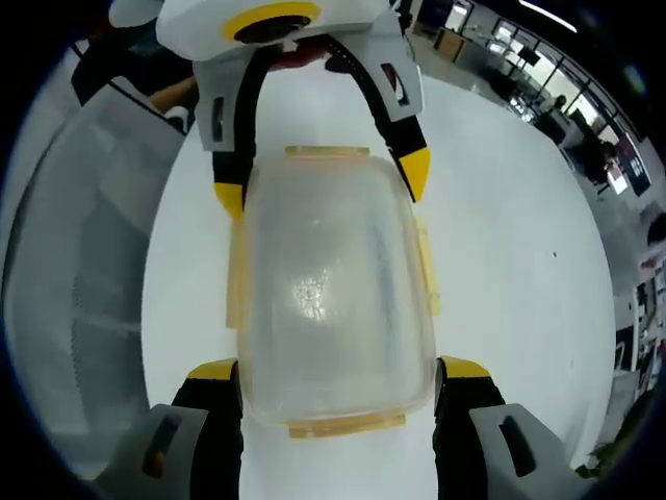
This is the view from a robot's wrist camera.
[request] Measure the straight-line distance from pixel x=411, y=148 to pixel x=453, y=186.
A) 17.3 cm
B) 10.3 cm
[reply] A
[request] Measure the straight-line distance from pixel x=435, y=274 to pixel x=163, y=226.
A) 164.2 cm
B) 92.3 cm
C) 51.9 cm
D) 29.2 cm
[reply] D
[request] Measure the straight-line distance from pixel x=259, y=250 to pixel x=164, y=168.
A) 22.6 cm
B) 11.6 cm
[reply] A
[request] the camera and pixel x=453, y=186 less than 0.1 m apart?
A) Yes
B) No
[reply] B
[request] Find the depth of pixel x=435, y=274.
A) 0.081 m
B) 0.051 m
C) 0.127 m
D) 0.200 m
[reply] D
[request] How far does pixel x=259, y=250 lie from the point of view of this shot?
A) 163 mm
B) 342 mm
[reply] A
